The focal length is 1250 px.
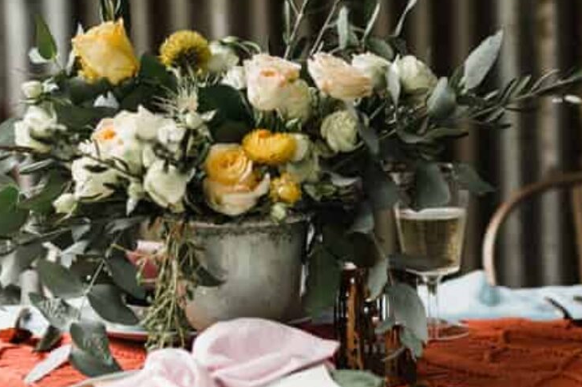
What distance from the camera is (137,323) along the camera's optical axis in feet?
4.63

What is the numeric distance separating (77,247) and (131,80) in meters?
0.20

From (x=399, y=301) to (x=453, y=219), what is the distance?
0.18 meters

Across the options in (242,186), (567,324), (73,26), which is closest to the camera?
(242,186)

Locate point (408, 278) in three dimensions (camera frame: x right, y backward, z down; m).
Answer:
(0.13, -1.43, 0.10)

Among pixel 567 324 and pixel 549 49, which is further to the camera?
pixel 549 49

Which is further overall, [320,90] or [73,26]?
[73,26]

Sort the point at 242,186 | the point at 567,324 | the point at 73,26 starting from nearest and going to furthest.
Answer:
the point at 242,186 → the point at 567,324 → the point at 73,26

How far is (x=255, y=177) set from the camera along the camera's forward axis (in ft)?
4.32

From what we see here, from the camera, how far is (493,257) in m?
2.42

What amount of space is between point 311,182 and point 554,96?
1.05 ft

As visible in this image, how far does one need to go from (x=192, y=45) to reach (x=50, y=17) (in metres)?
1.44

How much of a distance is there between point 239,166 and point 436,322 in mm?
470

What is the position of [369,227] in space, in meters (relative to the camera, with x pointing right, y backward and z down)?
(0.09, -1.38, 0.04)

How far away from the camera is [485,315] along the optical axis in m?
1.75

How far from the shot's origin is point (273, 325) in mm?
1287

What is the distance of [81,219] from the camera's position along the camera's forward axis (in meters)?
1.41

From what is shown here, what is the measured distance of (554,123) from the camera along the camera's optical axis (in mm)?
2930

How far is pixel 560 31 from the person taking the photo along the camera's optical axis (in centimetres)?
288

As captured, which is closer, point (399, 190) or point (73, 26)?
point (399, 190)

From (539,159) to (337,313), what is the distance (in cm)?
164

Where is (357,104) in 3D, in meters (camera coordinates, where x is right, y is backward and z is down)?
(0.08, -1.42, -0.10)

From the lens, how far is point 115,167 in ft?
4.32
